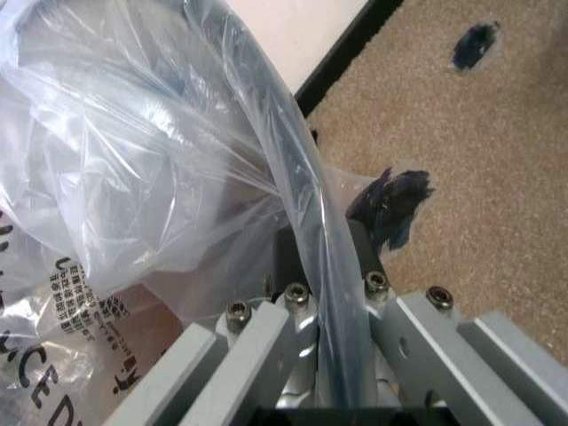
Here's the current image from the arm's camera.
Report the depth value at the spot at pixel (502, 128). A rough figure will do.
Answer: approx. 36 cm
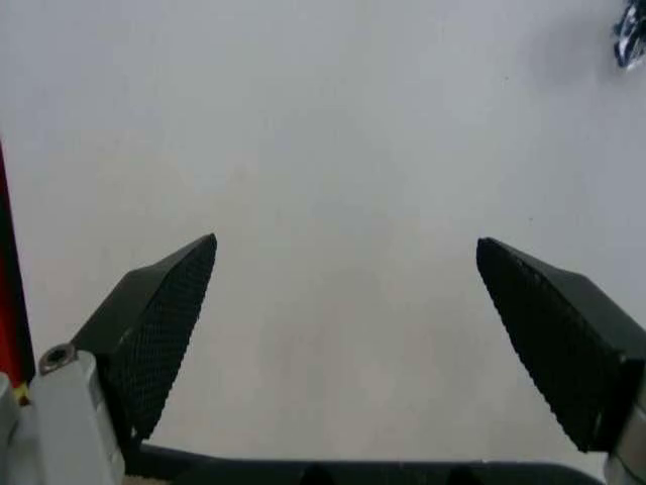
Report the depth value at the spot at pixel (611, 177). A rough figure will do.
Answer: approx. 42 cm
